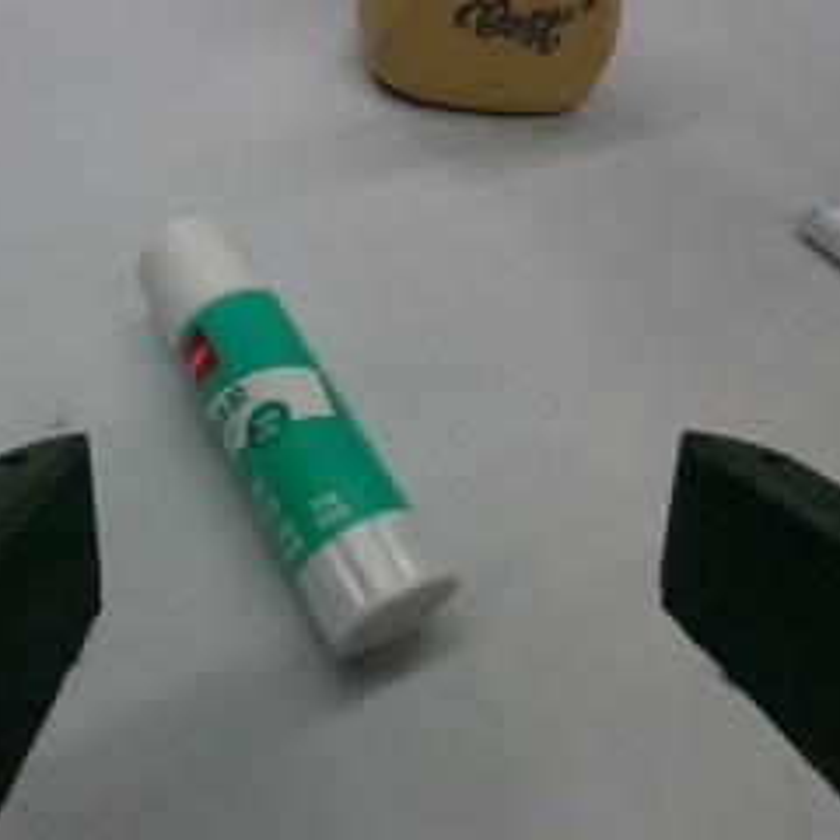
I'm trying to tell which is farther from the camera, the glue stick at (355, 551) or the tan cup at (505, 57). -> The tan cup.
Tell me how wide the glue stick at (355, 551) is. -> 24 millimetres.
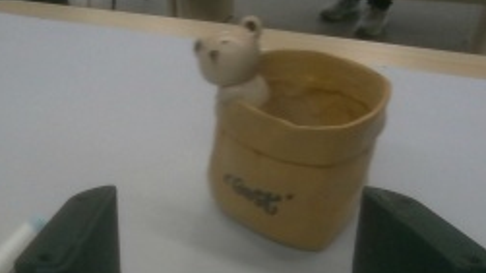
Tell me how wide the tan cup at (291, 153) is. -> 72 millimetres.
